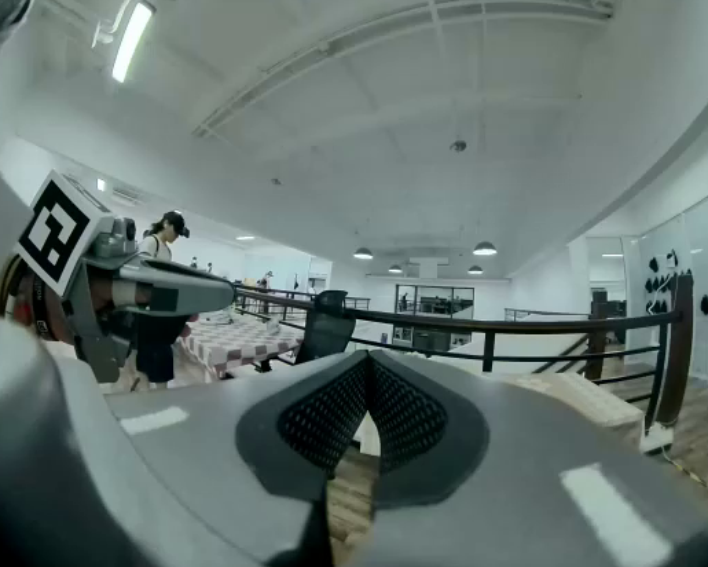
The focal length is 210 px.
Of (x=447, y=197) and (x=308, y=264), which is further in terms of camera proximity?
(x=308, y=264)

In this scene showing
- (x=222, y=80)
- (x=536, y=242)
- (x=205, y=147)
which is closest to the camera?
(x=222, y=80)

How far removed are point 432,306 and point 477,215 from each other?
3.41m

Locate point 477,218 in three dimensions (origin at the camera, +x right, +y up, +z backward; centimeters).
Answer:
(279.2, 141.5, -405.4)

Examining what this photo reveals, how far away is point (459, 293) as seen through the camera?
243.06 inches

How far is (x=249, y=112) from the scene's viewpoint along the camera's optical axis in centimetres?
222.4

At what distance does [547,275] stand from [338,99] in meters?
4.80

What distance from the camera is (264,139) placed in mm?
2752

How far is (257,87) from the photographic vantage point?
1735 mm

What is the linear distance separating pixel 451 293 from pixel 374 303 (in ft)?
8.48

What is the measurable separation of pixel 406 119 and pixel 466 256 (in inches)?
188.69

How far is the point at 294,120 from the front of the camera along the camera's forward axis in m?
2.39

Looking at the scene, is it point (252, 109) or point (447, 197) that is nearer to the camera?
point (252, 109)

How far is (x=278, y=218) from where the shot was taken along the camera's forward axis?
171.10 inches

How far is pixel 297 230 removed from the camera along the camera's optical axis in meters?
4.89

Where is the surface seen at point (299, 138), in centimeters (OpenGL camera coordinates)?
(-90.4, 220.9, -272.3)

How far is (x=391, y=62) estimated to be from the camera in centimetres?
146.4

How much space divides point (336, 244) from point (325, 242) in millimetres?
360

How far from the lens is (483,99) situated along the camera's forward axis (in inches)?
63.55

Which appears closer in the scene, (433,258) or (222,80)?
(222,80)

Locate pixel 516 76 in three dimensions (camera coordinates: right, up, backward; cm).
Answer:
(175.7, 220.0, -117.7)

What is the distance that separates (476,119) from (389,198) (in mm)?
2280

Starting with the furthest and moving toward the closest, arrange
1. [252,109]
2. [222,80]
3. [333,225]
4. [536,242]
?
1. [333,225]
2. [536,242]
3. [252,109]
4. [222,80]
